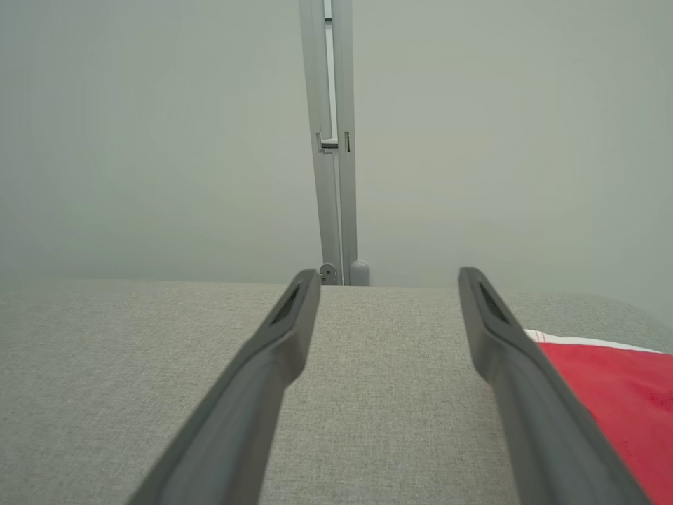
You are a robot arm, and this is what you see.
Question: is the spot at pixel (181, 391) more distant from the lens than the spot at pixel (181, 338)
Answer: no

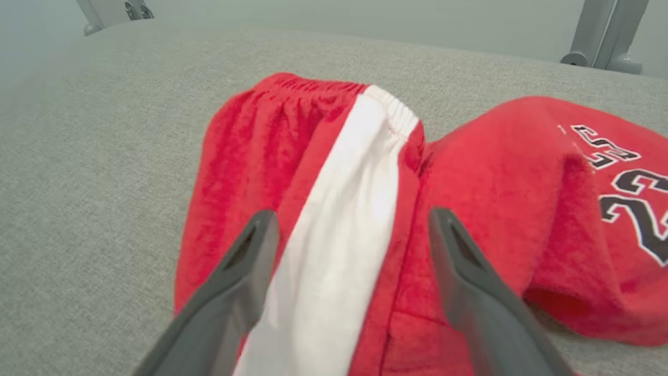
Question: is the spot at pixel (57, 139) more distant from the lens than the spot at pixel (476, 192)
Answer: yes

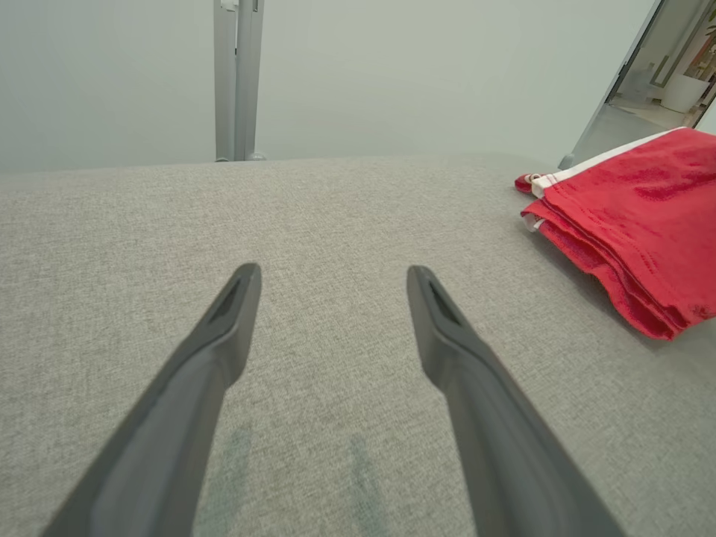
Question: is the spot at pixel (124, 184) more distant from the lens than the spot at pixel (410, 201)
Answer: no

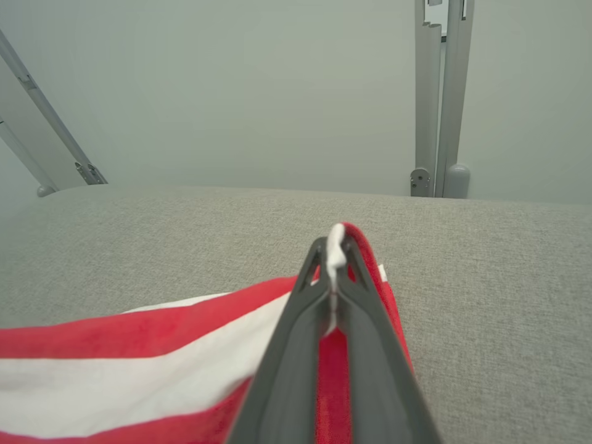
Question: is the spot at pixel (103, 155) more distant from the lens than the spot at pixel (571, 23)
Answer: yes

